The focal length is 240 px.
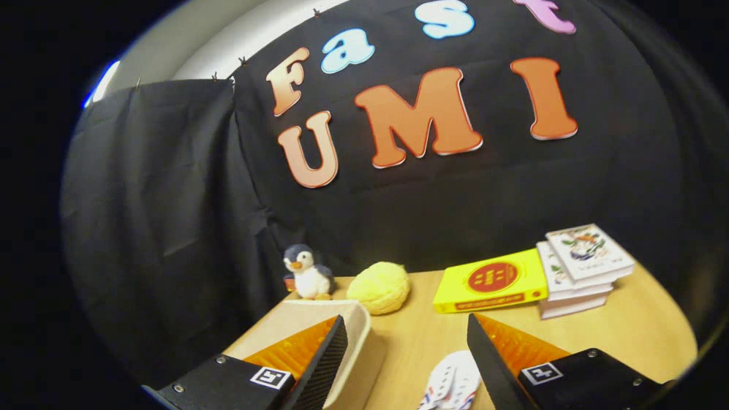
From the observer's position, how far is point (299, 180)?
100.7 cm

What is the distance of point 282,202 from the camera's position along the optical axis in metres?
1.09

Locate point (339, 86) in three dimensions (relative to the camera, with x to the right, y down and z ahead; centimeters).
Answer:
(-11.3, -51.4, 80.9)

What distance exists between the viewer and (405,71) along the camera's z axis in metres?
0.67

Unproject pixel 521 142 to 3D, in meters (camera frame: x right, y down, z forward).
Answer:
(0.437, -0.219, 0.558)

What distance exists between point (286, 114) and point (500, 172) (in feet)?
2.95

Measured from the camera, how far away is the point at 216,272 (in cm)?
92.9

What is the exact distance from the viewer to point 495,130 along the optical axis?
589 millimetres

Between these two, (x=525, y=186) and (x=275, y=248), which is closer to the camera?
(x=525, y=186)

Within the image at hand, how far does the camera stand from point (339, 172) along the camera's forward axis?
0.89 m

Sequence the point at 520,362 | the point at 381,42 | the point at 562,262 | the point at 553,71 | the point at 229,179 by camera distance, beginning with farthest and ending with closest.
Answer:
the point at 229,179
the point at 381,42
the point at 553,71
the point at 562,262
the point at 520,362

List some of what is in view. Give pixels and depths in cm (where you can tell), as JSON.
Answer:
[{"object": "storage box", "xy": [357, 357]}, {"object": "toy penguin", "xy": [306, 272], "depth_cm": 75.2}, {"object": "table", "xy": [632, 328]}, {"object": "yellow plush", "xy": [379, 288], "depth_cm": 54.3}]

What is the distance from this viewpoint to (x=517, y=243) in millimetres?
632

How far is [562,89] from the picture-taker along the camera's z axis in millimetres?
441

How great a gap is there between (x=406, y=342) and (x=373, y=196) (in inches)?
22.03

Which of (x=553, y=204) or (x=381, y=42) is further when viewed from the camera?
(x=381, y=42)

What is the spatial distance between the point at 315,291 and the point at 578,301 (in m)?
0.75

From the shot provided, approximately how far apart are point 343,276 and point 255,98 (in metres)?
1.13
